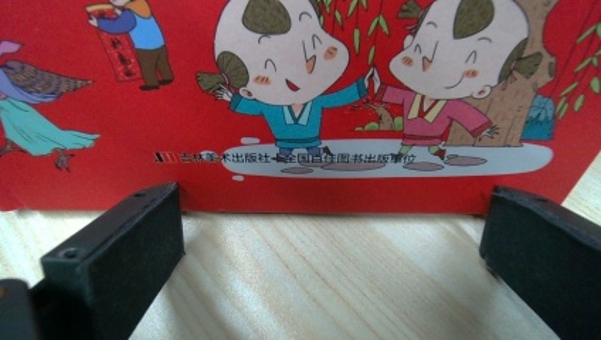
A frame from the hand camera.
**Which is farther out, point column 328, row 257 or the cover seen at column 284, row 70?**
Point column 328, row 257.

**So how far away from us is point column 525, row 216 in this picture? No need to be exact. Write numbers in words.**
Seven centimetres.

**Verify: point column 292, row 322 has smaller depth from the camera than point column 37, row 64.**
No.

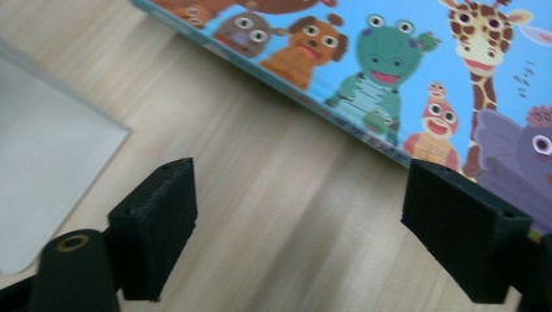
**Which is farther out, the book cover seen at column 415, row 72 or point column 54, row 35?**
Point column 54, row 35.

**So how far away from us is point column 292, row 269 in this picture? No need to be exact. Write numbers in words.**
Fourteen centimetres.

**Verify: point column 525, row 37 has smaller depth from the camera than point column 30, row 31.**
Yes.

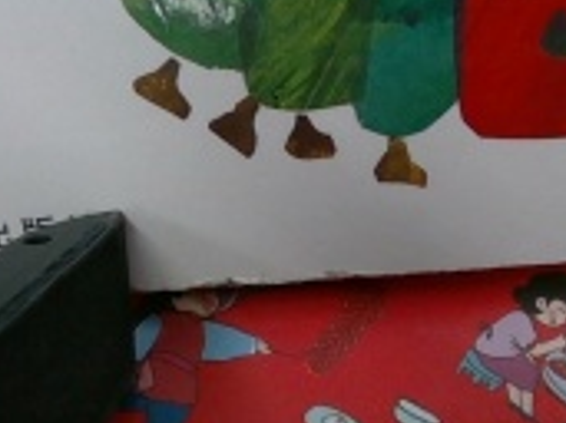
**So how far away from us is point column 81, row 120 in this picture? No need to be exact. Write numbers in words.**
Eight centimetres.

